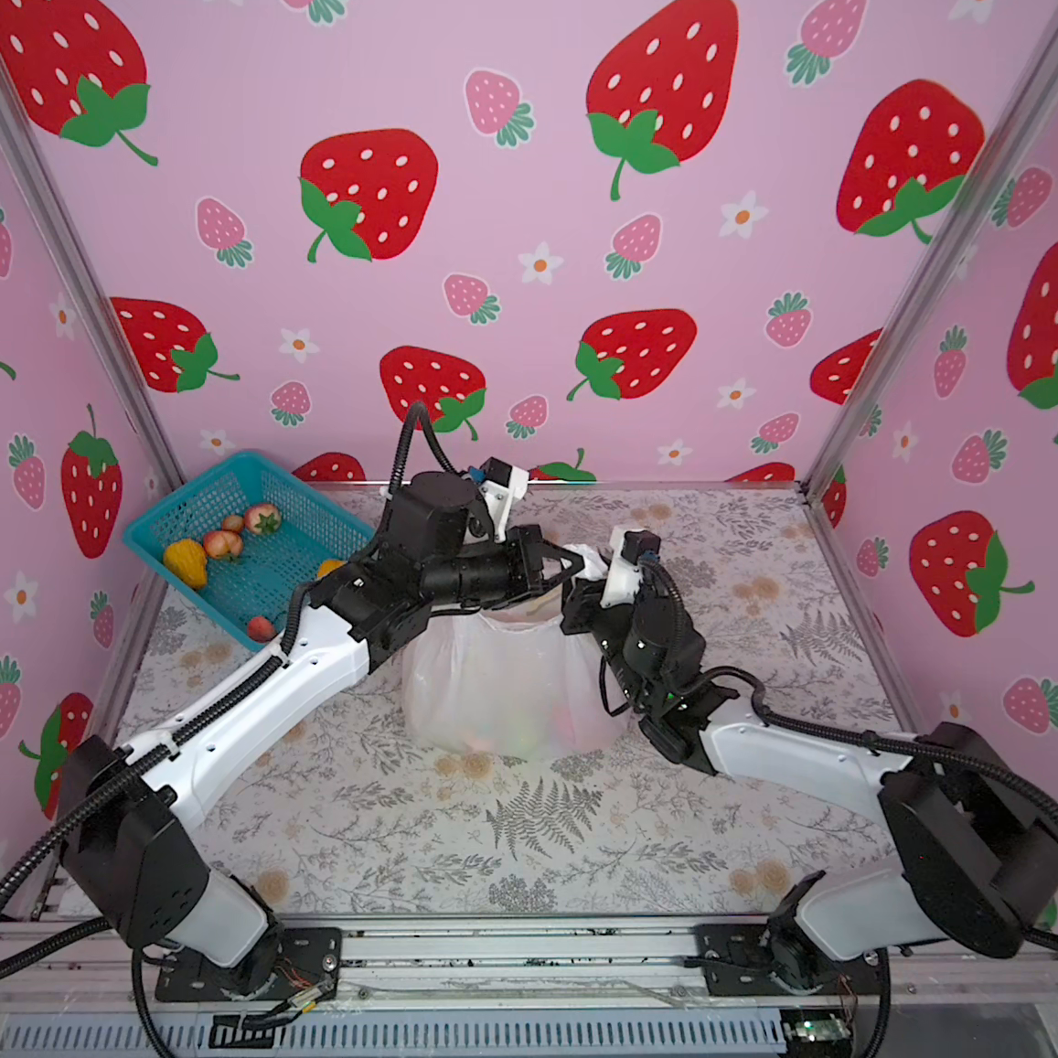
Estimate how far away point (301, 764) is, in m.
0.91
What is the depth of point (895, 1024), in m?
0.72
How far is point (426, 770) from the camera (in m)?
0.90
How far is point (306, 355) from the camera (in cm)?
107.2
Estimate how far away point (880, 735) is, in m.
0.50
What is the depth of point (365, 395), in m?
1.14
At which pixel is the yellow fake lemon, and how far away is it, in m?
(187, 558), 1.068 m
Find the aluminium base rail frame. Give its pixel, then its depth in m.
(401, 991), 0.740 m
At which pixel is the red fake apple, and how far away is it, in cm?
(221, 544), 108.9 cm
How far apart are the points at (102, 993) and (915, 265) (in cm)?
139.4
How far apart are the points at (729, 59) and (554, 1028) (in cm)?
110.6
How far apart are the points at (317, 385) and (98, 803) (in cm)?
82.8
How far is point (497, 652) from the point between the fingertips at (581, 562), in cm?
14.6
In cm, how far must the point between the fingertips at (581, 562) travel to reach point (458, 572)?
15.8
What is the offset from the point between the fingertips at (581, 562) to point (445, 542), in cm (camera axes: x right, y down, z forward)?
-13.9, -2.0, -12.7
